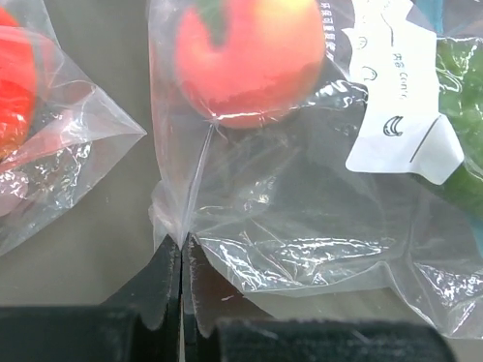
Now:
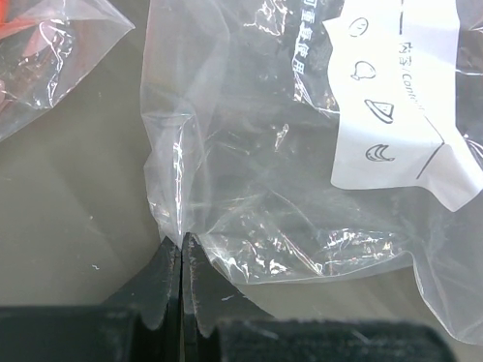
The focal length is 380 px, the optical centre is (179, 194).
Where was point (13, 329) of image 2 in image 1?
on the gripper
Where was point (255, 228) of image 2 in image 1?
hidden
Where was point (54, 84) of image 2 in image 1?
[75, 187]
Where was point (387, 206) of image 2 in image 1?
hidden
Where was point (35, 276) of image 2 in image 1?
out of view
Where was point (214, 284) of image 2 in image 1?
on the gripper
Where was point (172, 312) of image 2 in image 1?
on the gripper
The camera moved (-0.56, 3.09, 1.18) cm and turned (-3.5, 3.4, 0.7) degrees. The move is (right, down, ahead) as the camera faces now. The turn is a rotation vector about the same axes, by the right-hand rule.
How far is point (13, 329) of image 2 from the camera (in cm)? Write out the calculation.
In image 1: it moves with the camera, so can't triangulate
Estimated depth: about 3.3 cm
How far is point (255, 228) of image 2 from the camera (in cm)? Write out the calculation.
In image 1: hidden, so can't triangulate
Estimated depth: about 15.8 cm
